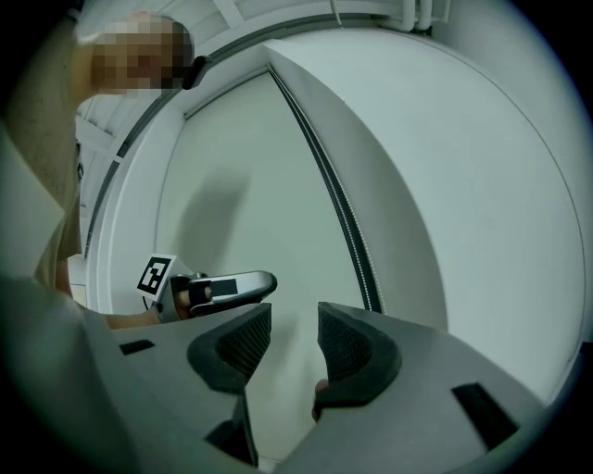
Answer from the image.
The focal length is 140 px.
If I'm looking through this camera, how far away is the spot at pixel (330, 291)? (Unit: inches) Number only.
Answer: 11.4
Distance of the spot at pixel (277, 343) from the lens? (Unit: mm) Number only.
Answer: 287
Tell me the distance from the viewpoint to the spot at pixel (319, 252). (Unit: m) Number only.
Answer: 0.315
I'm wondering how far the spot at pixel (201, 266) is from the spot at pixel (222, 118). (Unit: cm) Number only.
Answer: 79.6
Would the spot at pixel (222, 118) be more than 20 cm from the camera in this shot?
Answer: Yes
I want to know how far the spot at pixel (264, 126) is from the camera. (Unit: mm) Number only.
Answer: 478
